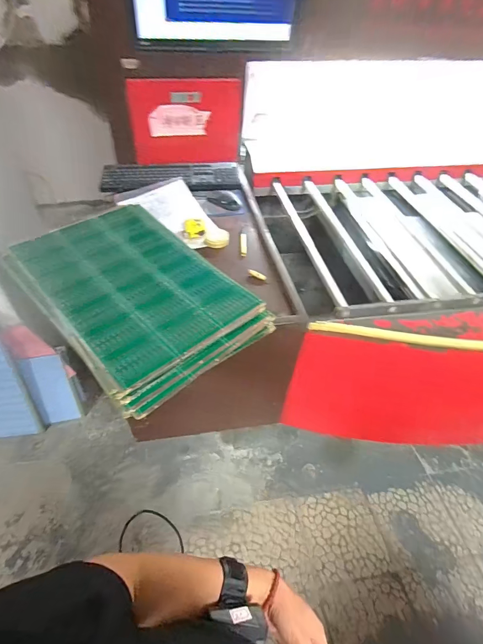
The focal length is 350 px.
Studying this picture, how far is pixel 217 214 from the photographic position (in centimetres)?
105.0

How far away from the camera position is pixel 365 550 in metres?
1.26

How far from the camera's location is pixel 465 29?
1073 millimetres

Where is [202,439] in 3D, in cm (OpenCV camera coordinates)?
(-17.1, 50.9, 146.5)

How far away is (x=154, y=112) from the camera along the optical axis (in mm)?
1070

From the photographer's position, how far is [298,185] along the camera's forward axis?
48.34 inches

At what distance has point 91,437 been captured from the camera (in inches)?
57.76

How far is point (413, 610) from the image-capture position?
1168 mm

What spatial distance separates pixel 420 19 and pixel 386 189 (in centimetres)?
44.4

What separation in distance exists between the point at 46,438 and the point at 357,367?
1568mm

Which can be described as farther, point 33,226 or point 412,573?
point 33,226

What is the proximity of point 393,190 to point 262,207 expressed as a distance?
20.47 inches

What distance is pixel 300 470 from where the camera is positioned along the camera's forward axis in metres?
1.44

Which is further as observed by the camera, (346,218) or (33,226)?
(33,226)

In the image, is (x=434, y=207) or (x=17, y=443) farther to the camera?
(x=17, y=443)

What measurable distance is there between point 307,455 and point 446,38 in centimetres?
148.6

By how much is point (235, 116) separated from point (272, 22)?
24.4cm

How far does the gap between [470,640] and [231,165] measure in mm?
1743

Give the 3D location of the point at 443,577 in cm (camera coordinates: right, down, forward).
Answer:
(72.2, 91.8, 124.6)

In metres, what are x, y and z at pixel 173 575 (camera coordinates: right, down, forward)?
(-0.085, 0.315, 0.413)

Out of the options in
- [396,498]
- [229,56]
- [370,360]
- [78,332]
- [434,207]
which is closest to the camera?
[78,332]

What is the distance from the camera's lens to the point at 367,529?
1.32m

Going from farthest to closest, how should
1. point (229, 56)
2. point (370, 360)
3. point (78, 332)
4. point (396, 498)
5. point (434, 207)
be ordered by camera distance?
point (370, 360) → point (396, 498) → point (434, 207) → point (229, 56) → point (78, 332)
